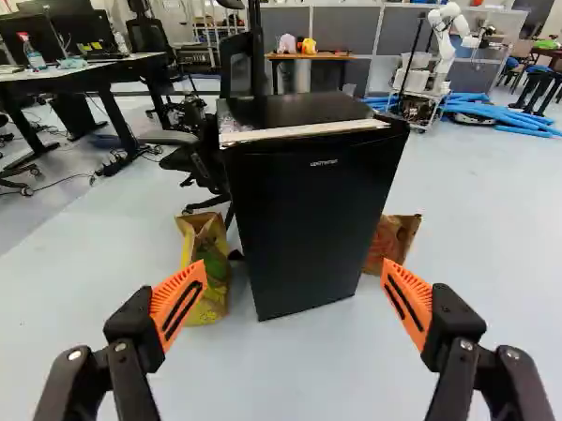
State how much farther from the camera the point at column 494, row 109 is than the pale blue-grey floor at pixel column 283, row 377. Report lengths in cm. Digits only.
185.6
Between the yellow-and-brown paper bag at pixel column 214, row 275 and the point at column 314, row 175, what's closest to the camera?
point at column 314, row 175
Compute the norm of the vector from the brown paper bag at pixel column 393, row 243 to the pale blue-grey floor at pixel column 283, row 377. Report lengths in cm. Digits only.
75.1
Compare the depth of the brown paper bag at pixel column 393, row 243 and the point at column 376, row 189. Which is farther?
brown paper bag at pixel column 393, row 243
